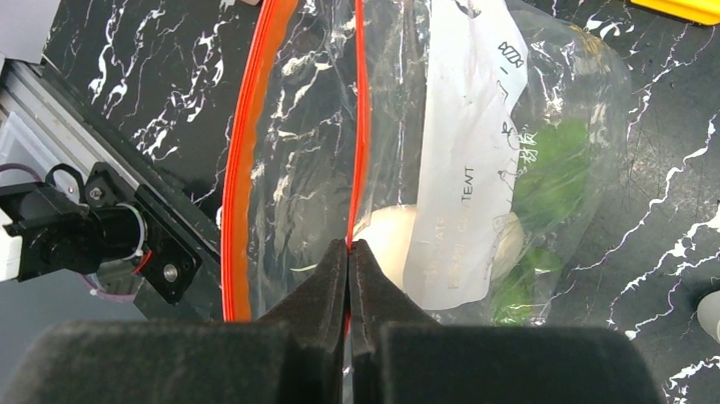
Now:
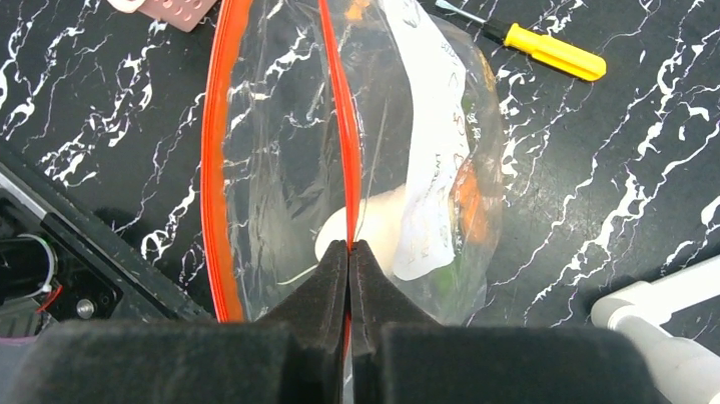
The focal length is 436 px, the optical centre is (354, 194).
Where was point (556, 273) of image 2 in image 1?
[653, 260]
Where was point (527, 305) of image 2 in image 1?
[614, 295]
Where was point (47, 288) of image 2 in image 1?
[139, 253]
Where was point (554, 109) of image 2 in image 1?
[658, 64]
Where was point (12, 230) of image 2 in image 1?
[114, 198]
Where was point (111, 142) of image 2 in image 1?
[189, 118]
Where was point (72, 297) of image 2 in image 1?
[160, 262]
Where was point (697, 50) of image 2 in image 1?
out of view
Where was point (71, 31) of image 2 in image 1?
[154, 13]
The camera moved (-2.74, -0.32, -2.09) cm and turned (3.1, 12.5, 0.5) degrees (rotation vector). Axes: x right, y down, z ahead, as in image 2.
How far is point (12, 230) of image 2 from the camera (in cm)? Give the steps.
In image 1: (114, 198)
Lens distortion: small
With the camera's turn undone = (114, 198) rotated by (-3.1, -12.5, -0.5) degrees = (-30, 227)
Parallax in x = -30 - 12 = -42 px
Pixels from centre = -30 - 354 = -384 px
Depth = (focal length * move right - pixels from centre * move ahead) / parallax = (436 * (-2.74) - (-384) * (-2.09)) / (-42) = (-1194.64 - 802.56) / (-42) = -1997.2 / (-42) = 47.6 cm
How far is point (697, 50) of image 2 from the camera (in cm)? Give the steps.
In image 1: out of view, so can't triangulate
Depth: about 34.0 cm
